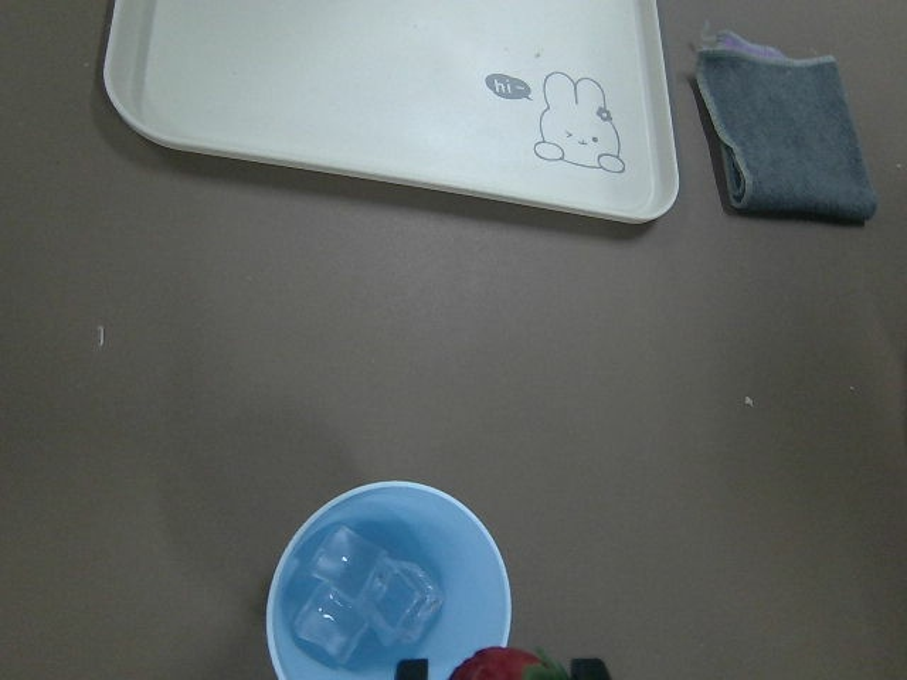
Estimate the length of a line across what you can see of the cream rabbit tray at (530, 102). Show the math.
True span: about 31.0 cm
Edges: (119, 111), (669, 111)
Apparent span = 669 - 119 = 550 px
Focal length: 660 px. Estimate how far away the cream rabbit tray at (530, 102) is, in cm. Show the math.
Distance from the camera = focal length * true span / apparent span = 660 * 31.0 / 550 = 37.2 cm
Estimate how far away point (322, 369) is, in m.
0.299
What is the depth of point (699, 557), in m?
0.336
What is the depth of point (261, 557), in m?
0.268
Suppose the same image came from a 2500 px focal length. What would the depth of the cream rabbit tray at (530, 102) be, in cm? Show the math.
Distance from the camera = focal length * true span / apparent span = 2500 * 31.0 / 550 = 140.9 cm
